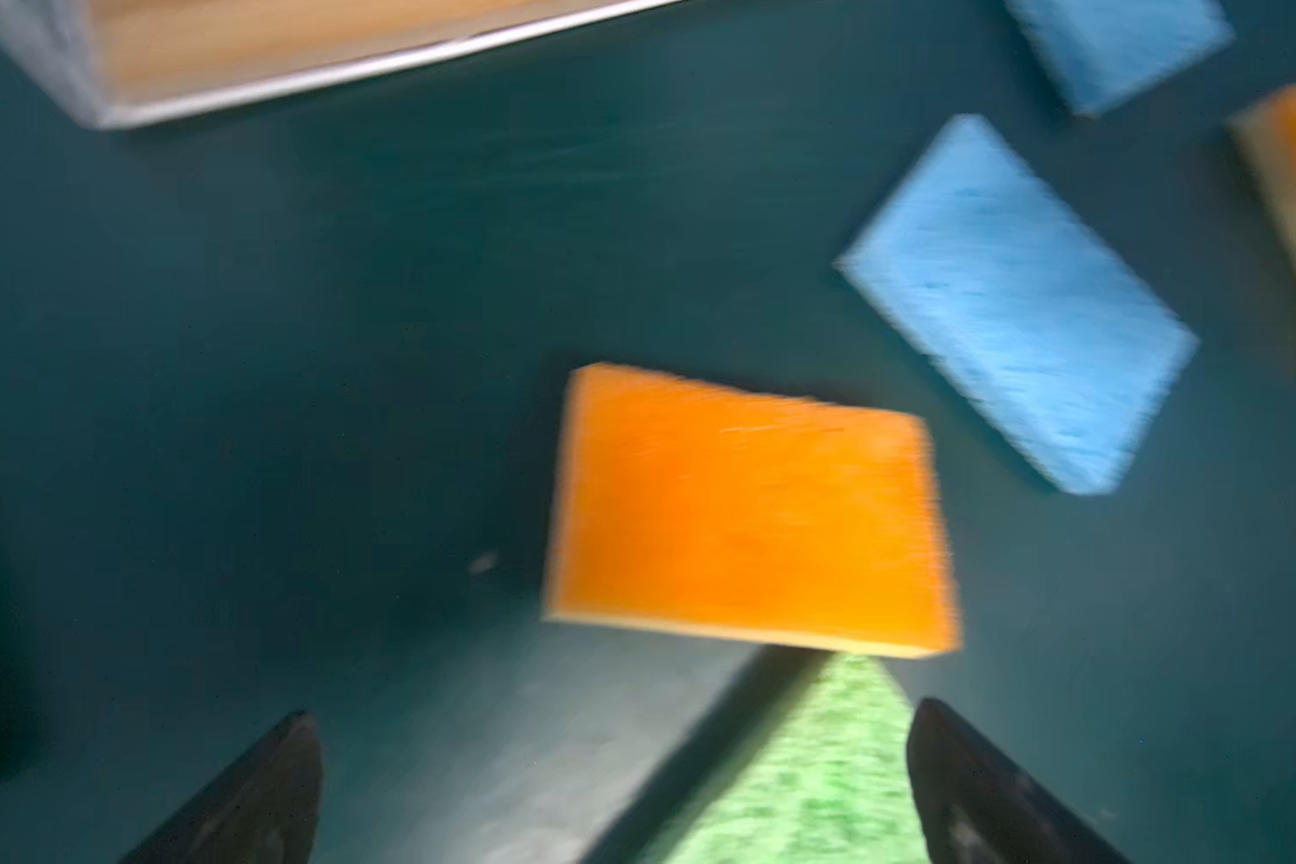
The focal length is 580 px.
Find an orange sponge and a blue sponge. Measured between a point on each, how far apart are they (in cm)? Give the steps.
Orange sponge: at (746, 518), depth: about 16.8 cm
Blue sponge: at (977, 261), depth: about 21.2 cm
Difference across the image: about 12.3 cm
Depth difference = 21.2 - 16.8 = 4.4 cm
Distance = sqrt(difference across the image^2 + depth difference^2) = sqrt(12.3^2 + 4.4^2) = 13.1 cm
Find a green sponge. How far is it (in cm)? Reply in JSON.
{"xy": [815, 801], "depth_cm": 16.8}
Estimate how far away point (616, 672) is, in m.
0.183
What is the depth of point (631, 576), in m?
0.158
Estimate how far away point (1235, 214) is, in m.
0.257
